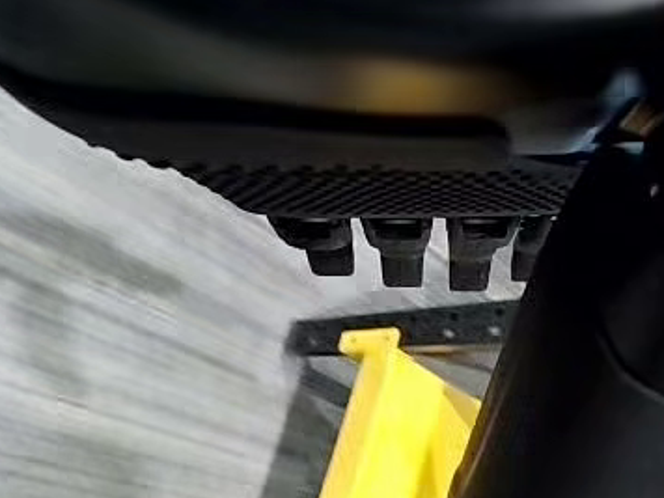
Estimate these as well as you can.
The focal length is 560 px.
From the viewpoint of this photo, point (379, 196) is 98 mm away.
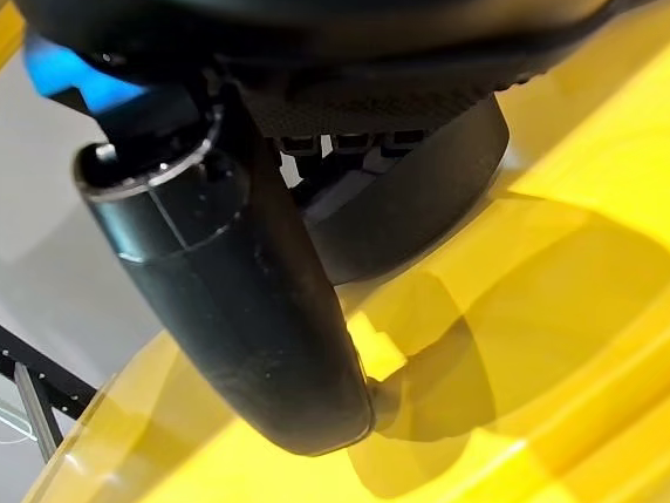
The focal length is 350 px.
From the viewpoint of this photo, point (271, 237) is 63 mm away.
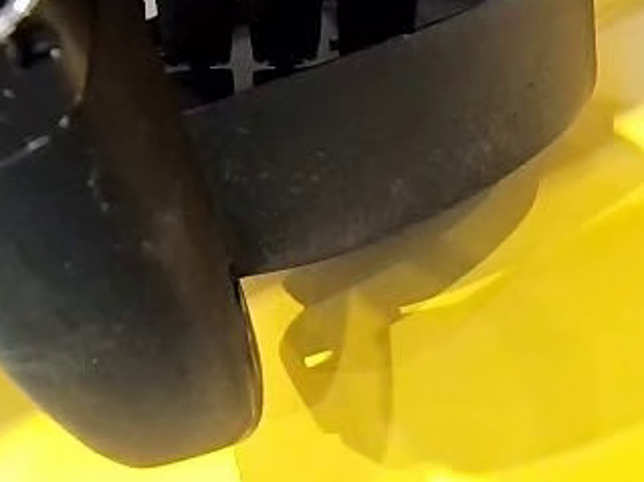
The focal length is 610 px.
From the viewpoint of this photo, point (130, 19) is 61 mm away.
